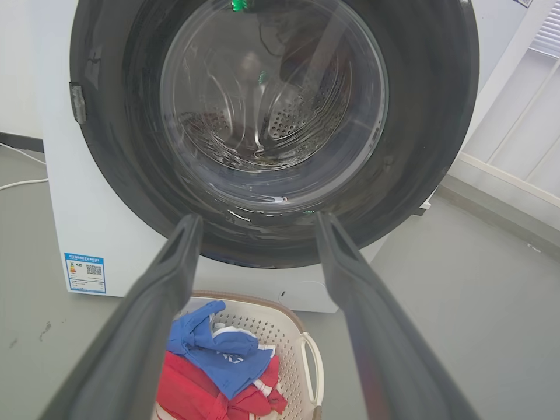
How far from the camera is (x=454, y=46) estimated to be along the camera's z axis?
1.003 feet

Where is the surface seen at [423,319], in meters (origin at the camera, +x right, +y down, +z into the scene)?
(0.414, 0.320, 0.842)

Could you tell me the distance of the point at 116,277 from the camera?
1.822 feet

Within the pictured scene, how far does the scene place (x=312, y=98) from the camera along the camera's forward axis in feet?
1.412

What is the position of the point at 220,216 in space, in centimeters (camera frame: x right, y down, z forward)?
(-9.4, 1.0, 44.9)

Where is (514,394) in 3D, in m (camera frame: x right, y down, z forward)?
(0.595, 0.469, 0.721)

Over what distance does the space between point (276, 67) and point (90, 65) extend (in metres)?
0.231

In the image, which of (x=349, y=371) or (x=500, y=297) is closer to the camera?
(x=349, y=371)

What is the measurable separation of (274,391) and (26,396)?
1.322ft

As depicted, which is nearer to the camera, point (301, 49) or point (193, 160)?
point (301, 49)

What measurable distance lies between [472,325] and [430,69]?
34.01 inches

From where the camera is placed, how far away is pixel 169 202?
42.0cm

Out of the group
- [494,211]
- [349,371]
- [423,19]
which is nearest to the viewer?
[423,19]

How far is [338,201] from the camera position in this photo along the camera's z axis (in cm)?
44.6

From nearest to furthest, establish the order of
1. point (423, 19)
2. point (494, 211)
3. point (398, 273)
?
point (423, 19) → point (398, 273) → point (494, 211)

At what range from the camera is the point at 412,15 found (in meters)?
0.295

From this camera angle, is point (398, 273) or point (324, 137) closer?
point (324, 137)

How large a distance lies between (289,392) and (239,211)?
330mm

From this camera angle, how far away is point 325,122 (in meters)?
0.454

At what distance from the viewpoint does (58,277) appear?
2.020 ft

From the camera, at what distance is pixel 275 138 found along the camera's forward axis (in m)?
0.472

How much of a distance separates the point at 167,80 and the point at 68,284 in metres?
0.462

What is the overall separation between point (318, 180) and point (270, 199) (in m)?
0.087
